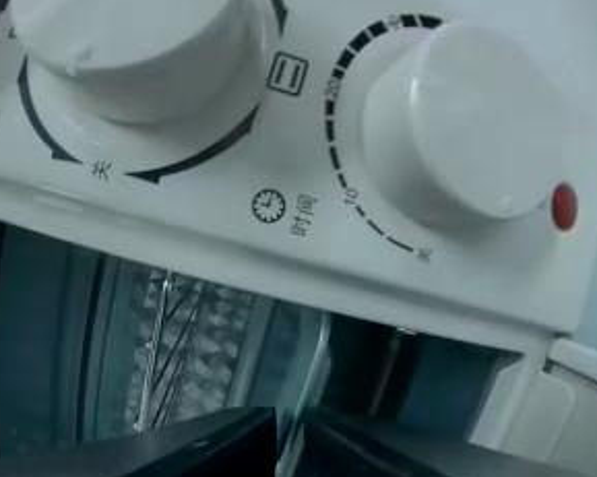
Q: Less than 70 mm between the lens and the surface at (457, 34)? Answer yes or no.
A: Yes
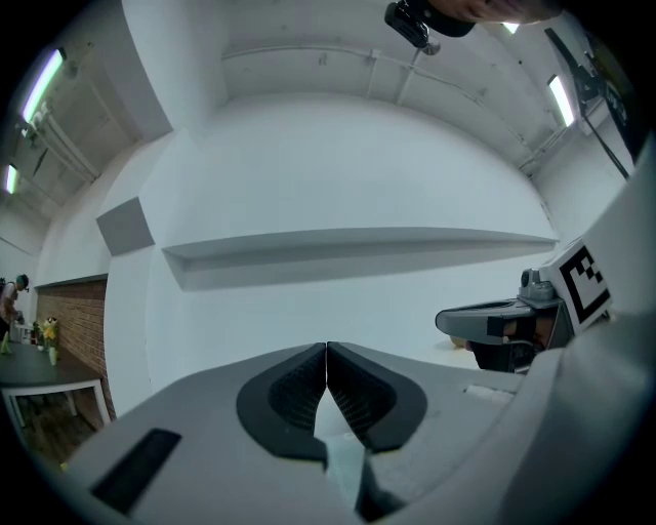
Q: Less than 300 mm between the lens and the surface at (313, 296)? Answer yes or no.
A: No
